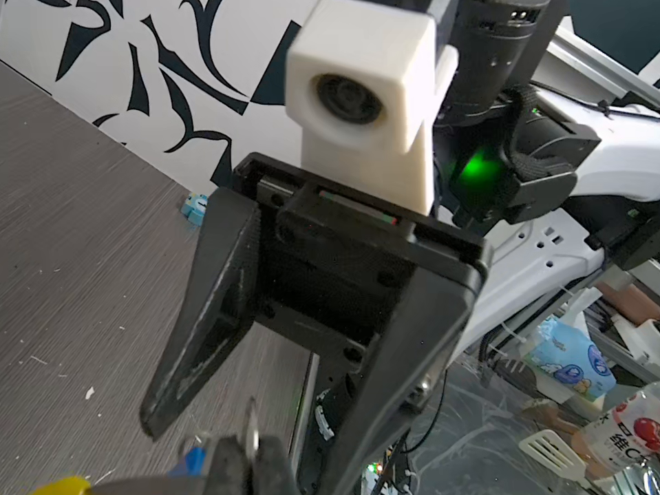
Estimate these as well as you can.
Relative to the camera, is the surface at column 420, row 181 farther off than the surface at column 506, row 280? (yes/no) No
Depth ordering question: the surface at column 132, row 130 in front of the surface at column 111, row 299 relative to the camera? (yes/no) No
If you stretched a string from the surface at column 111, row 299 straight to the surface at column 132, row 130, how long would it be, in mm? 378 millimeters
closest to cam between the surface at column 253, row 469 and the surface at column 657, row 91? The surface at column 253, row 469
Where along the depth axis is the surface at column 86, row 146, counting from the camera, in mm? 652 millimeters
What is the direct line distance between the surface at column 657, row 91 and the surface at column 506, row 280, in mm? 375 millimeters
